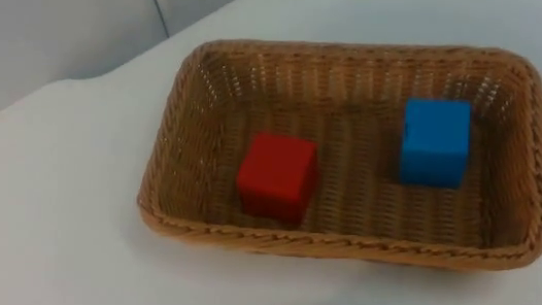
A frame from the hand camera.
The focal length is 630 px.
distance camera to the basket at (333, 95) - 55.8 centimeters
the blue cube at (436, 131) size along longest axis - 6.9 centimeters
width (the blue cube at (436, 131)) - 4.8 centimeters
